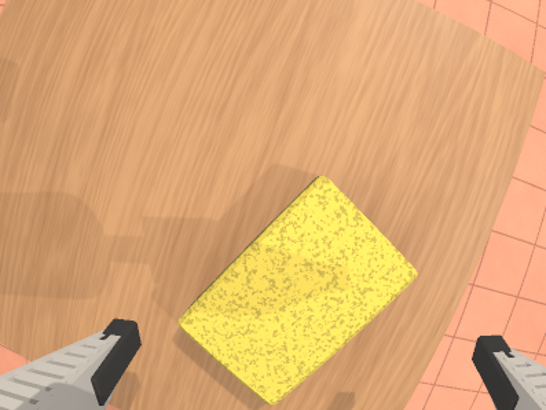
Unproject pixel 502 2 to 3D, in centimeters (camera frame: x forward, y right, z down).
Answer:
(16.9, 11.8, -11.1)

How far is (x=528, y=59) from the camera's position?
0.170m

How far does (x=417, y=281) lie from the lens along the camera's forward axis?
0.601 feet

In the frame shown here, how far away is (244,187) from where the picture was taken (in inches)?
7.32

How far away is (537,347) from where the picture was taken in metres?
0.181

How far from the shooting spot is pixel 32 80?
190 mm

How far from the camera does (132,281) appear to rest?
19.4cm

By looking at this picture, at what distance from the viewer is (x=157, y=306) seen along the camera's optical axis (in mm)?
194

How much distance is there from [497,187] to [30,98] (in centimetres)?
25.2

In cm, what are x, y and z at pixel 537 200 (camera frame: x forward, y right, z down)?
(17.6, 13.7, -0.5)

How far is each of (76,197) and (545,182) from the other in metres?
0.246

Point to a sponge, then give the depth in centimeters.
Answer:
(297, 292), 16.1 centimeters

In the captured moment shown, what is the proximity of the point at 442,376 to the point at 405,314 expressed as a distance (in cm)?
4.5

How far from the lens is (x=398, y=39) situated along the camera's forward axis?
17.5 centimetres
